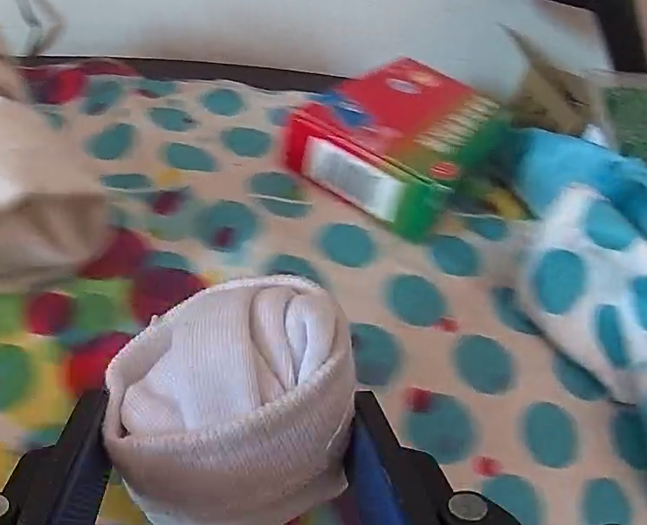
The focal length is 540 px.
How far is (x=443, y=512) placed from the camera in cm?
7.8

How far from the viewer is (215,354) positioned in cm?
10.1

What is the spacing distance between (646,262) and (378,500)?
134 millimetres

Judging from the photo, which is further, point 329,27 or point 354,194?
point 329,27

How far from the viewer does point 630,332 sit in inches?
6.88

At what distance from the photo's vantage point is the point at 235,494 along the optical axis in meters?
0.095

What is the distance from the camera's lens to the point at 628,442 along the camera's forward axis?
0.169 m

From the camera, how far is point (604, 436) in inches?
6.65

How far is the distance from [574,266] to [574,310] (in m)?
0.017

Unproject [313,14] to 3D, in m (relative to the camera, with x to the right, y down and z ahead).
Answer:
(-0.001, -0.147, 0.297)

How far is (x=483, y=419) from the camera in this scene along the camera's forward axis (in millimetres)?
164

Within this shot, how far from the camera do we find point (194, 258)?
186 millimetres

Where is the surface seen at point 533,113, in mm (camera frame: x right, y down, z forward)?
(141, -96, 328)

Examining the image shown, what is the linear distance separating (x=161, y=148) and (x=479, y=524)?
0.197 m

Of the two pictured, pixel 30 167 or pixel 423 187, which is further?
pixel 423 187

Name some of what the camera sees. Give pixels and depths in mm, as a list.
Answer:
- rolled white sock (239, 425): 92 mm
- polka-dot bench cloth (475, 364): 180 mm

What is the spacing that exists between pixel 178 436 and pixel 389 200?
5.55 inches

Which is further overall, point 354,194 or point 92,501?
point 354,194
